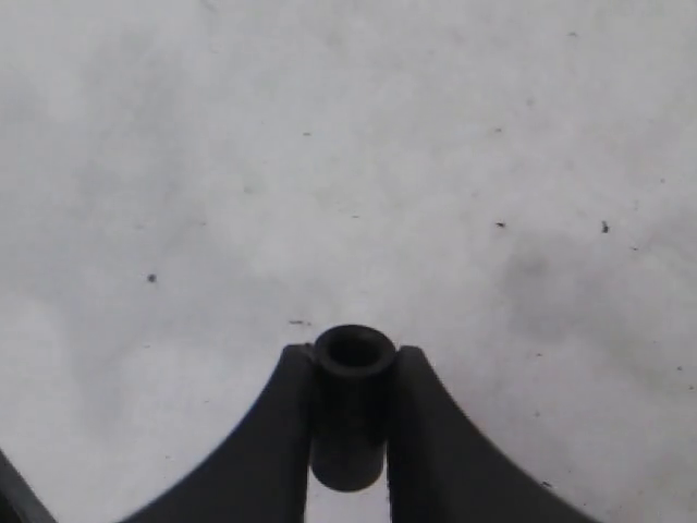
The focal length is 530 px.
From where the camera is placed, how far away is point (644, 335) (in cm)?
17.0

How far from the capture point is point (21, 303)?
25.7 cm

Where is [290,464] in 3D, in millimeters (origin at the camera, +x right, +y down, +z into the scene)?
(-9, 32, 75)

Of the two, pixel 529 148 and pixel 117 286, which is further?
pixel 117 286

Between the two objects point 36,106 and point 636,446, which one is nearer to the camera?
point 636,446

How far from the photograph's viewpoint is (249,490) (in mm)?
68

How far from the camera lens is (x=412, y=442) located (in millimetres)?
91

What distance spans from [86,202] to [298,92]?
0.364 ft

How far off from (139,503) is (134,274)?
110 mm

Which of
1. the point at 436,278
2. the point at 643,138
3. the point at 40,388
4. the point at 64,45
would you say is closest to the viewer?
the point at 643,138

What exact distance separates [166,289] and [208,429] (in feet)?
0.208

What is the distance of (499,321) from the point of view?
18.4 centimetres

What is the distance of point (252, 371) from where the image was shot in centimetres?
22.0

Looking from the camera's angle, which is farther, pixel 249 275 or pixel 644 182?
pixel 249 275

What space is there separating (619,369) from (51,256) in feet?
0.778

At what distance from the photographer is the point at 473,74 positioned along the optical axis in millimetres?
172

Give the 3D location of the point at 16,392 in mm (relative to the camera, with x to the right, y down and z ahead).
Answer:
(-168, 77, 267)

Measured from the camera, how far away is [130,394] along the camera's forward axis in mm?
243

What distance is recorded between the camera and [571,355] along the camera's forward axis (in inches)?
7.00

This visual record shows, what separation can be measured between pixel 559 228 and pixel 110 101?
0.181 metres

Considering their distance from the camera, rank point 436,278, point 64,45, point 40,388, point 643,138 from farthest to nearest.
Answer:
point 40,388 > point 64,45 > point 436,278 > point 643,138

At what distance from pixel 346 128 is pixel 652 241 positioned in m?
0.105

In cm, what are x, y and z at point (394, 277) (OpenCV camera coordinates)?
(1.4, 1.4, 19.3)
